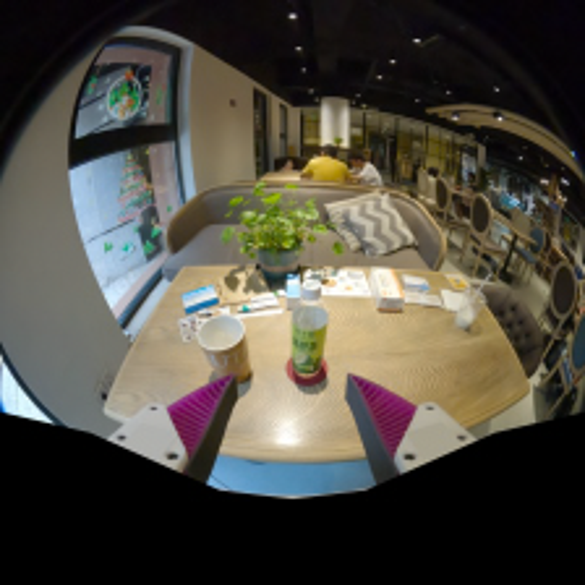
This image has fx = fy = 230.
The z-distance from the camera to point x=340, y=129 is 162.1in.
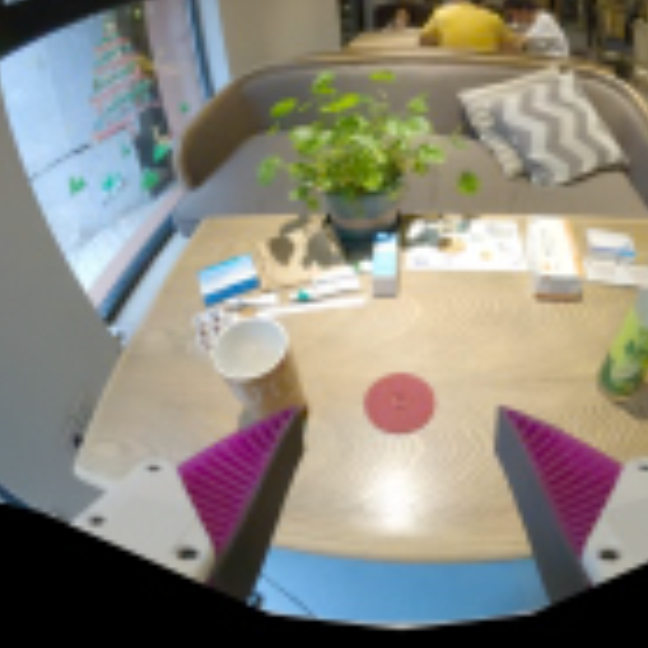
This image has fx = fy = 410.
The z-distance from the camera to the round red coaster @ x=398, y=403 is 20.2in.
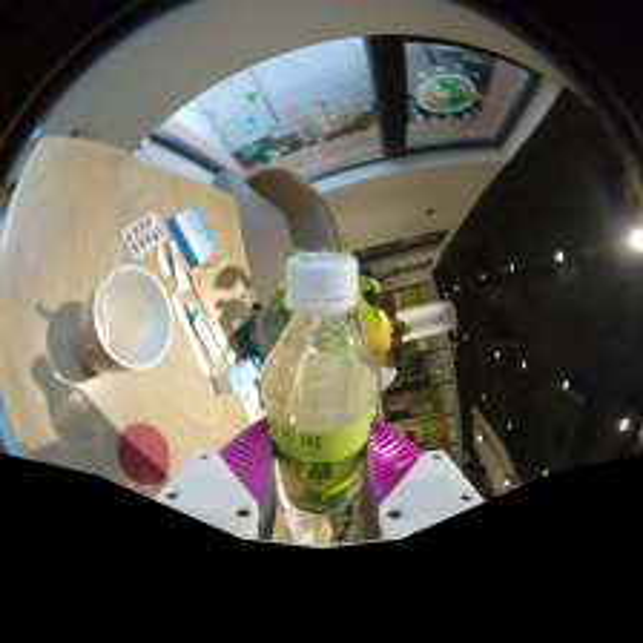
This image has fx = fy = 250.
The z-distance from the camera to the white cup @ x=133, y=314 is 7.8in.
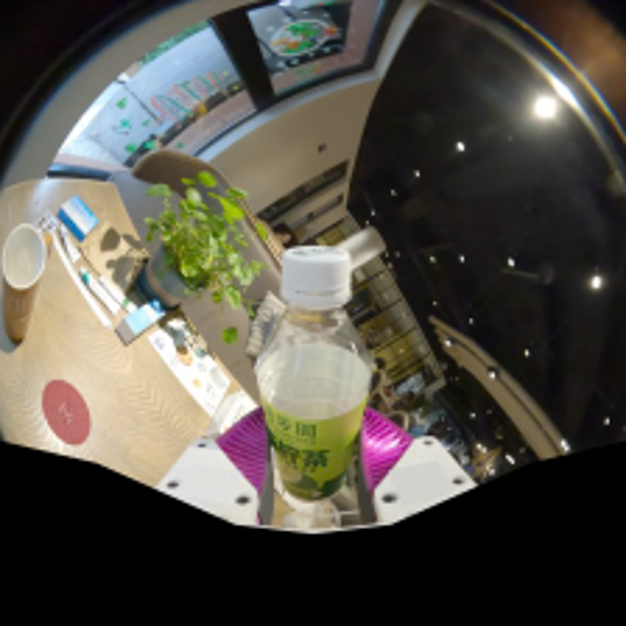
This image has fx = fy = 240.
The z-distance from the camera to the potted plant @ x=205, y=238 is 16.0in.
